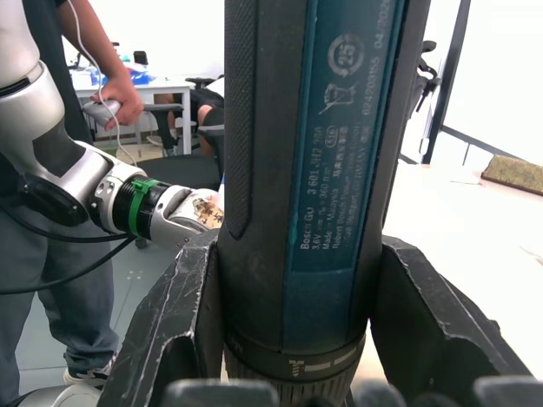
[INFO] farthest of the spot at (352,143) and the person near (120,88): The person near (120,88)
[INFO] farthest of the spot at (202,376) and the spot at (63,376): The spot at (63,376)
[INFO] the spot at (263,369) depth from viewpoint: 7.9 centimetres
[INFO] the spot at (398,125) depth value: 6.2 centimetres
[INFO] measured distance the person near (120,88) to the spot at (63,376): 80.9 centimetres
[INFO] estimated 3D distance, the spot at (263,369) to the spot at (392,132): 5.9 centimetres
